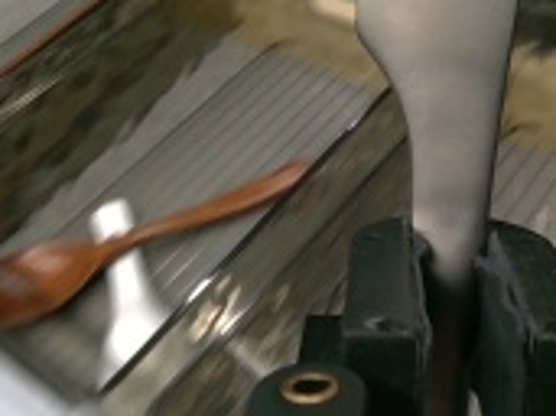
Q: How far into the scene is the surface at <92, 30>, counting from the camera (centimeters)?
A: 39.8 cm
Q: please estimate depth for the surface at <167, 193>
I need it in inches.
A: 15.8 in
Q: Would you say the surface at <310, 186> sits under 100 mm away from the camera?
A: no
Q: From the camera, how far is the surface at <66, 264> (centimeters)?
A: 35.7 cm
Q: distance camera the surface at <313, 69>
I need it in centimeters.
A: 44.5 cm
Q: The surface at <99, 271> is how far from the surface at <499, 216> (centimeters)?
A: 20.2 cm
